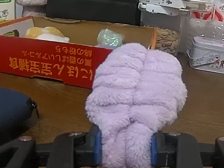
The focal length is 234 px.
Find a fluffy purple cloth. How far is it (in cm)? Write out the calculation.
Position in the image: (137, 90)
Edge pixels: (89, 95), (172, 123)
Size in the image = √((172 - 89)² + (123 - 95)²) = 88 px
Real size ≈ 5.0 cm
Distance = focal length · real size / size in the image = 234 · 5.0 / 88 = 13.3 cm
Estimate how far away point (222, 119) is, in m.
0.315
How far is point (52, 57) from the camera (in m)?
0.358
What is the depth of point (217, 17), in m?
0.555
